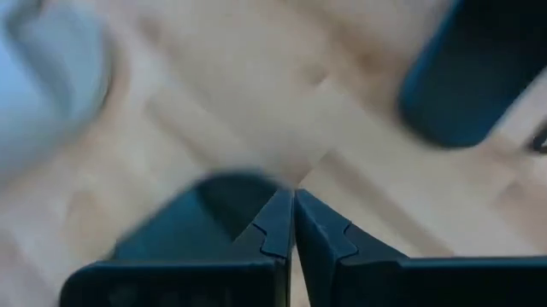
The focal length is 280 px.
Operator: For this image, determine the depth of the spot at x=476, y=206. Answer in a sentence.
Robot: The range from the camera to the spot at x=476, y=206 is 22.5 cm.
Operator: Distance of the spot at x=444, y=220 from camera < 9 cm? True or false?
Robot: false
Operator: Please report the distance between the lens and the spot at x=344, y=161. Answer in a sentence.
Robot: The distance between the camera and the spot at x=344, y=161 comes out to 23.7 cm.
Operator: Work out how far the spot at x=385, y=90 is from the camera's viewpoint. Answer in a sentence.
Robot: From the lens, the spot at x=385, y=90 is about 23.5 cm away.
